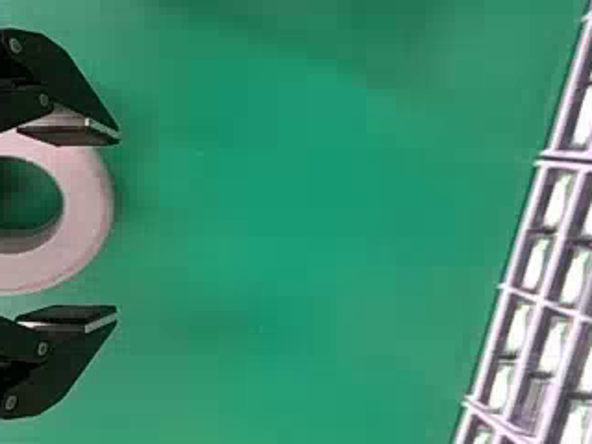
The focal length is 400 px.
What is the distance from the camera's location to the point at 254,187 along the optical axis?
0.322 m

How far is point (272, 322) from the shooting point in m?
0.358

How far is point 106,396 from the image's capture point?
0.298 metres

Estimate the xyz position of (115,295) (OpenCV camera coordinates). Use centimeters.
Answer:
(-13.2, 5.4, 28.8)

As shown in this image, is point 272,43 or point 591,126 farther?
point 591,126

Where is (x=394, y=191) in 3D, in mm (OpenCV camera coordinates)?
(97, -30, 394)

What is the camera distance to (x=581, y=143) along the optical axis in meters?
0.459

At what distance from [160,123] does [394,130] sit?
0.700ft

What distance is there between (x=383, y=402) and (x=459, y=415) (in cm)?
15.6

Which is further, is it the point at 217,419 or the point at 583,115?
the point at 583,115

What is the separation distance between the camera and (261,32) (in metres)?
0.296

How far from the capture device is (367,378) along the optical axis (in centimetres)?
43.2

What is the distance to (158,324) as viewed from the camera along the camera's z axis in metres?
0.307

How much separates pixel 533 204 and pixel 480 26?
224 millimetres

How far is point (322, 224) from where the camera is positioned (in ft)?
1.185

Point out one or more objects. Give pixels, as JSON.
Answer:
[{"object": "gray ring", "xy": [87, 208]}]

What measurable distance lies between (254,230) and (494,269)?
1.102 ft

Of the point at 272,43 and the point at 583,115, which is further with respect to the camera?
the point at 583,115
